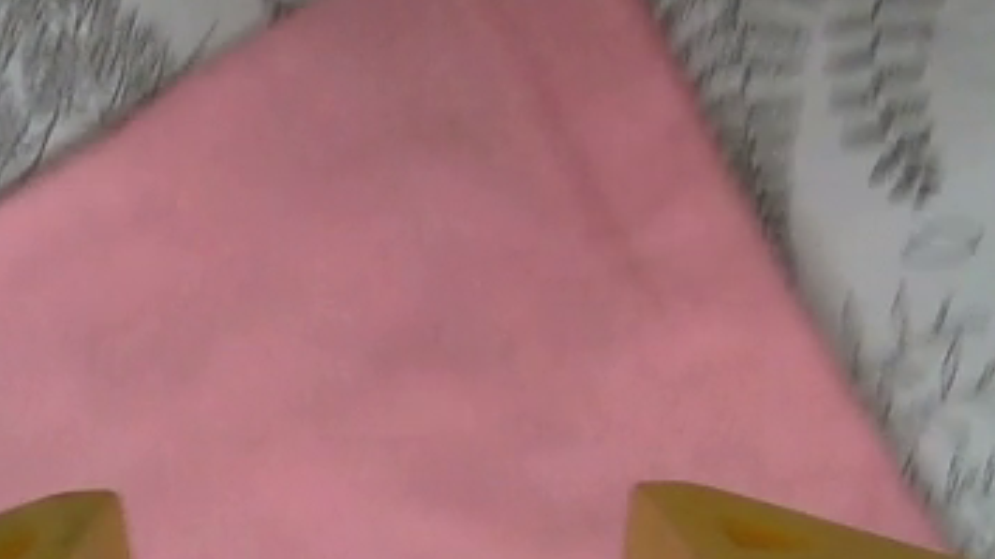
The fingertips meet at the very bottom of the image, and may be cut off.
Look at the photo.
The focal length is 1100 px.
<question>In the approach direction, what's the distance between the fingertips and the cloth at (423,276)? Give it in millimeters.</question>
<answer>73</answer>
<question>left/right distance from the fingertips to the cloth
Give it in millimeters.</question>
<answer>8 right</answer>
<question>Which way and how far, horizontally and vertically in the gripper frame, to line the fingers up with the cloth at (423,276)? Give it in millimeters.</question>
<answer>8 right / 22 down</answer>
